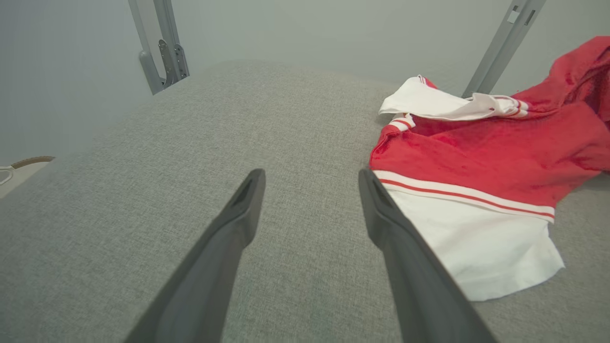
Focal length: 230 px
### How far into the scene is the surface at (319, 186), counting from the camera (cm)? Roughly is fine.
20 cm

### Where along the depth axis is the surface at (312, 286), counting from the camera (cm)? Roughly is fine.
15 cm

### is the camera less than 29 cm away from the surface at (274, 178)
Yep

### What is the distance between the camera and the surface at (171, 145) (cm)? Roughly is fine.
23 cm

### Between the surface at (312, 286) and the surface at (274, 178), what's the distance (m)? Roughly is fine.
0.09 m

